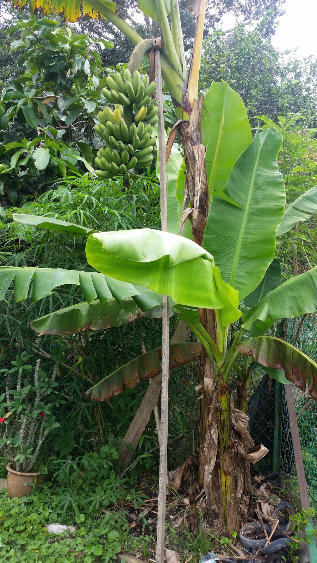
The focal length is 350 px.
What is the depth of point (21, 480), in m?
2.537
